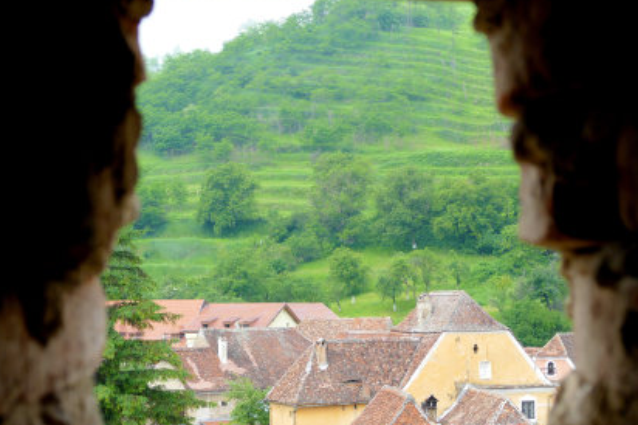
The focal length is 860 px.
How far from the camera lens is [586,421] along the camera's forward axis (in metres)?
2.64

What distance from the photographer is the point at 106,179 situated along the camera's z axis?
8.73 feet

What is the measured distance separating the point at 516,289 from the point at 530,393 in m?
27.3

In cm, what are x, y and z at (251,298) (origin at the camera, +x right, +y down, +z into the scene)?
(-590, 755, 7588)

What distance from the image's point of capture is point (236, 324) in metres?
60.4

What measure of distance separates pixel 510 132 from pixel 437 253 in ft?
247

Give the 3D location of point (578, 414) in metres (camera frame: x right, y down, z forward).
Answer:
(0.83, 0.64, 2.70)

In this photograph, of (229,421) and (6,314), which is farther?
(229,421)

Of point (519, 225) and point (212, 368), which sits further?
point (212, 368)

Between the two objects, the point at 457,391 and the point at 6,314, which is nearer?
the point at 6,314

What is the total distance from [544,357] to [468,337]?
27.7ft

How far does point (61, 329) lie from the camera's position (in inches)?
104

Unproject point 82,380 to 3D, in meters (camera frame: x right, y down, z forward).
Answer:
(-0.79, 0.56, 2.91)

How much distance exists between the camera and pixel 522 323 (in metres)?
52.3

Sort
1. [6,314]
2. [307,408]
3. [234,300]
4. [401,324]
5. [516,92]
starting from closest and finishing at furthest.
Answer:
[6,314] < [516,92] < [307,408] < [401,324] < [234,300]

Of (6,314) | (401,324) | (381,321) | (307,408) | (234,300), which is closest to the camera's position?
(6,314)

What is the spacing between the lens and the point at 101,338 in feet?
10.1

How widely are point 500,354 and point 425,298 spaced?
519cm

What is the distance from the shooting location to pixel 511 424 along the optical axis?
2122cm

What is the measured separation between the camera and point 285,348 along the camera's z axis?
48828mm

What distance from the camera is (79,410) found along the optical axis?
9.30ft

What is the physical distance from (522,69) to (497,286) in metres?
60.7

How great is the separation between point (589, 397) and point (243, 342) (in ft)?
151
